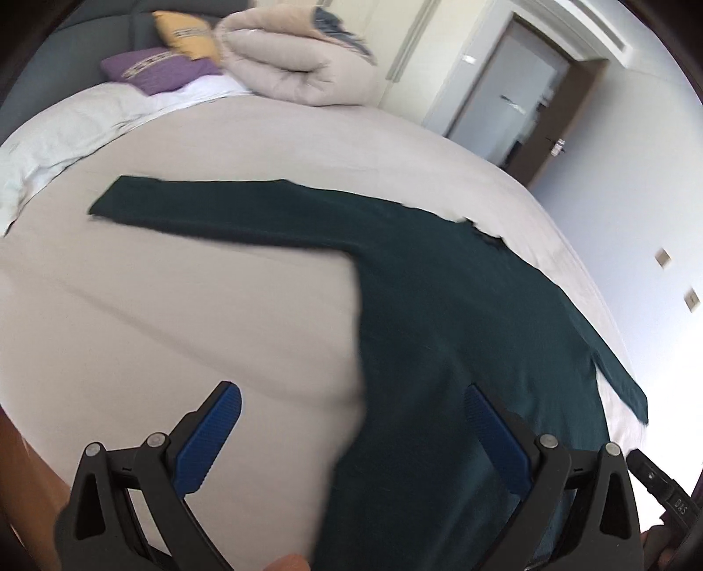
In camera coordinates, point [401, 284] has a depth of 27.6 cm.
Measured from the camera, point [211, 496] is 11.4 cm away.
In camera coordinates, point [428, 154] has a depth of 76.4 cm.
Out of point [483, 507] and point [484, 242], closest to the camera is point [483, 507].
